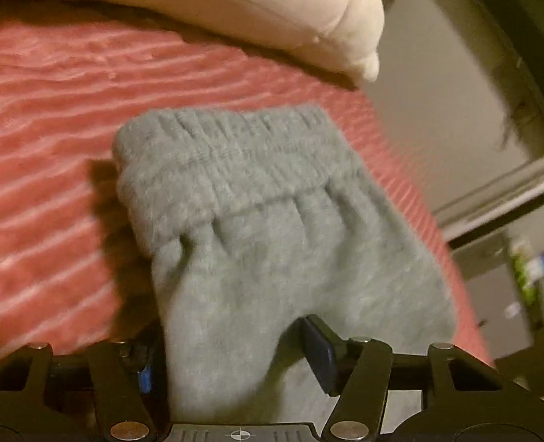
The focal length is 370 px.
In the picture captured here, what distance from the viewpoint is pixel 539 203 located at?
1.20 m

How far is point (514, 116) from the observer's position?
140.3cm

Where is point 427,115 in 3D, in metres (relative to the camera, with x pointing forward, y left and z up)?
(1.637, -0.759, 0.509)

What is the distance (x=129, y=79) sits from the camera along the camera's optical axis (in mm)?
168

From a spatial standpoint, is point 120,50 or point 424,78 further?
point 424,78

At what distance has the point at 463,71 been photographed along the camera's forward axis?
4.874 ft

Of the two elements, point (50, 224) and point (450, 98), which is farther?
point (450, 98)

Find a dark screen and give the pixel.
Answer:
(536, 42)

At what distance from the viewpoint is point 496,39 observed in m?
1.35

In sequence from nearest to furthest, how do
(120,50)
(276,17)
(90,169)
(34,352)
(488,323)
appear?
(34,352), (90,169), (120,50), (276,17), (488,323)

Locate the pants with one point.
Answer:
[237, 143]

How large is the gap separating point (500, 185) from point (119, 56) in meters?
1.77

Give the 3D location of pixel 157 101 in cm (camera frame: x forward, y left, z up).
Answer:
(17.7, 5.8, 6.2)

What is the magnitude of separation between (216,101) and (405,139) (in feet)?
5.55

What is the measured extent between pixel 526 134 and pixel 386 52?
789 mm

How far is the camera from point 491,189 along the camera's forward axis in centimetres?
153.2

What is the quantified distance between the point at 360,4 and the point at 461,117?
156.1cm

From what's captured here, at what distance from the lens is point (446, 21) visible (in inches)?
57.10

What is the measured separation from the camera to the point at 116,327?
0.12m
